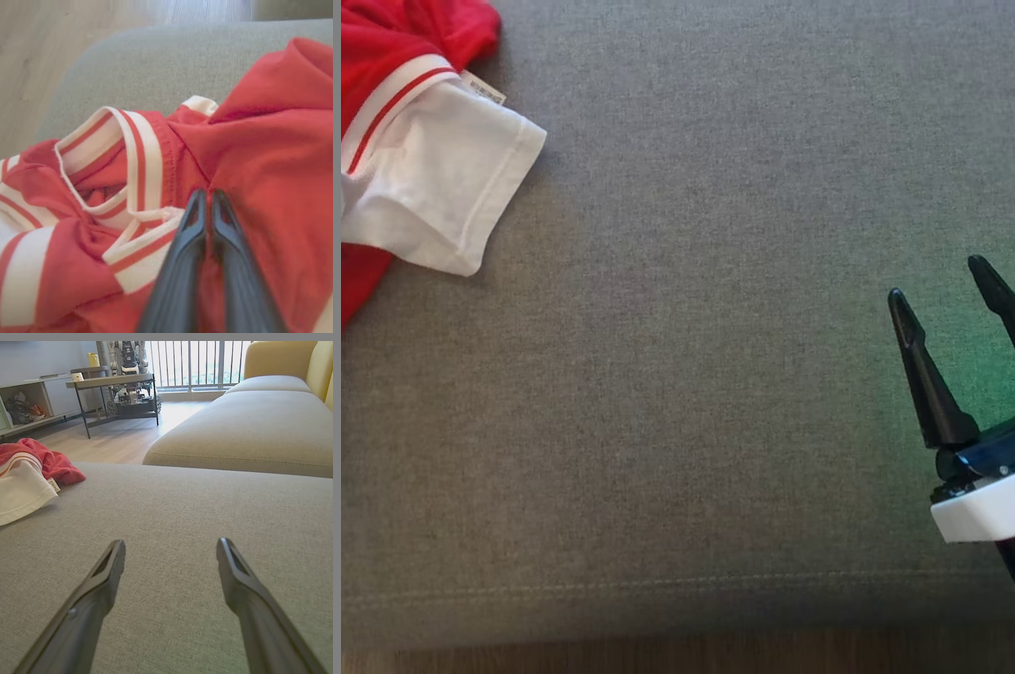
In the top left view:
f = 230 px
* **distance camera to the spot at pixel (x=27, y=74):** 87.9 centimetres
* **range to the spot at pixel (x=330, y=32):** 17.5 centimetres
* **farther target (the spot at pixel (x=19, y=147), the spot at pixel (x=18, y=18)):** the spot at pixel (x=18, y=18)
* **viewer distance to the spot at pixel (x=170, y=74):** 20.2 centimetres
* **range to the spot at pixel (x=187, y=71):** 19.7 centimetres
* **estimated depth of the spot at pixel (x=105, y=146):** 13.6 centimetres
